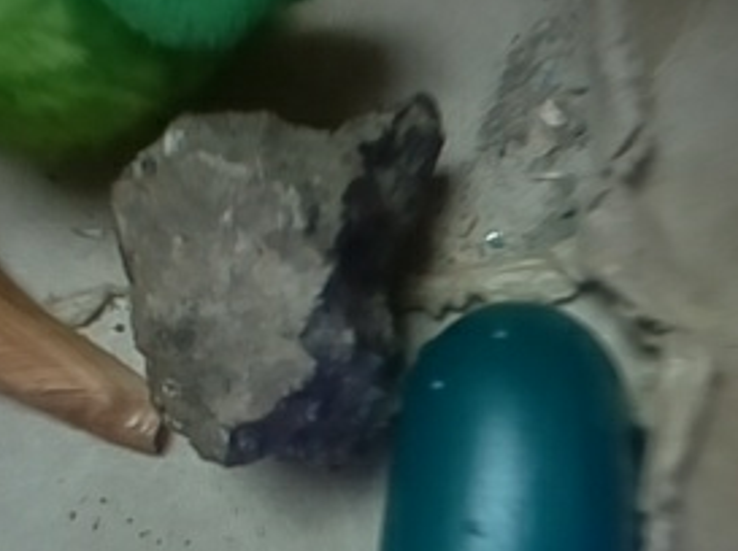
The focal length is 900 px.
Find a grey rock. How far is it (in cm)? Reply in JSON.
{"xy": [271, 230], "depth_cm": 7.9}
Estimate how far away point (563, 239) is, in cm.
9.9
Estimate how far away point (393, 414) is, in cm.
8.8
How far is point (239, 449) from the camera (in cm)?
7.9
